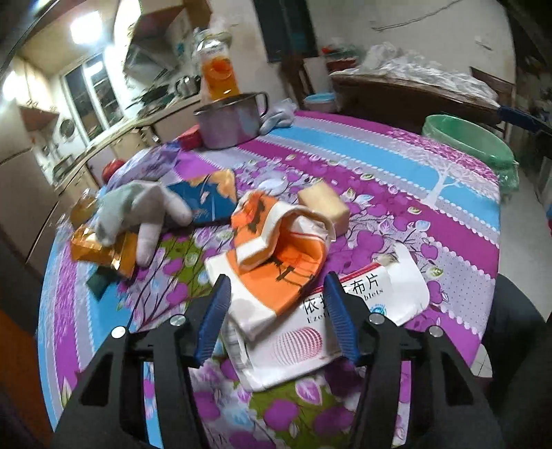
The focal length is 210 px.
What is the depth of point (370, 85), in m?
0.72
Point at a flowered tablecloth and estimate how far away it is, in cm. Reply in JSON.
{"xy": [396, 193], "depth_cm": 20.9}
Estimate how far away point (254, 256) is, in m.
0.14
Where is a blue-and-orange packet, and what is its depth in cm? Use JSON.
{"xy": [210, 197], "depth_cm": 22.2}
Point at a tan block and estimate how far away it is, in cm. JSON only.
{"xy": [322, 204], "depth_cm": 17.5}
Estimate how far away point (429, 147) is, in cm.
27.3
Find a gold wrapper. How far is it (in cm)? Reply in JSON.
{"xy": [100, 251], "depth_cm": 16.5}
